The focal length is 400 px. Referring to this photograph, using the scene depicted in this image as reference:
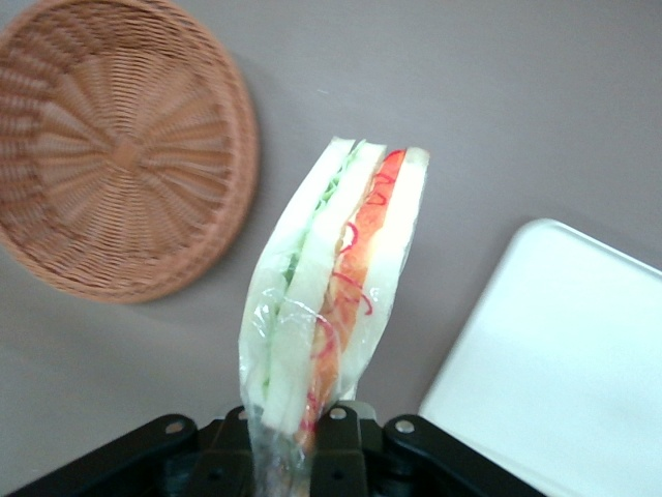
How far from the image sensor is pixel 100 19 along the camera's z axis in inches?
14.87

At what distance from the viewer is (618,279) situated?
1.305 feet

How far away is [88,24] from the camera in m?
0.38

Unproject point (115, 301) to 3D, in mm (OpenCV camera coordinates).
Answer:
(-215, 47, 392)

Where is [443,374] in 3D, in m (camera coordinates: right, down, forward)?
(0.116, 0.127, 0.423)

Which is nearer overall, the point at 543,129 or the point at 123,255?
the point at 543,129

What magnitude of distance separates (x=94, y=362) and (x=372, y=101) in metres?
0.42

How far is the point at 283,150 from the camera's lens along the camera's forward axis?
1.353ft

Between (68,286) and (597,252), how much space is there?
525mm

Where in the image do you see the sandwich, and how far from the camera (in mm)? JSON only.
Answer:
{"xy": [336, 290], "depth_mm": 126}

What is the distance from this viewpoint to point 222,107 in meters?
0.40

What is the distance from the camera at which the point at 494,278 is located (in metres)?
0.41

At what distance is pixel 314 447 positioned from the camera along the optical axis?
0.10 meters

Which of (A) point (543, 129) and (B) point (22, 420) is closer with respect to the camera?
(A) point (543, 129)

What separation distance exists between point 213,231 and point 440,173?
9.09 inches

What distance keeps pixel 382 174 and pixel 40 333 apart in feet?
1.61

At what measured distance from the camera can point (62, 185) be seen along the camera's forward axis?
42.6cm
